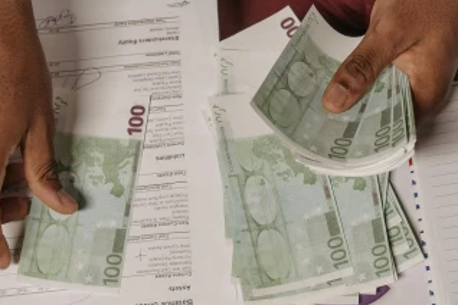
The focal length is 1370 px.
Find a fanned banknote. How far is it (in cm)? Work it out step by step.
Location: (329, 130)
Edge pixels: (272, 68), (406, 158)
Size in pixels = √((406 - 272)² + (158 - 68)²) = 161 px
True size ≈ 10.9 cm
Depth = focal length · true size / size in pixels = 1370 · 10.9 / 161 = 92.8 cm
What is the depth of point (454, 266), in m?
0.921
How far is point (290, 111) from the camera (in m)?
0.931
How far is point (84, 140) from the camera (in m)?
0.971
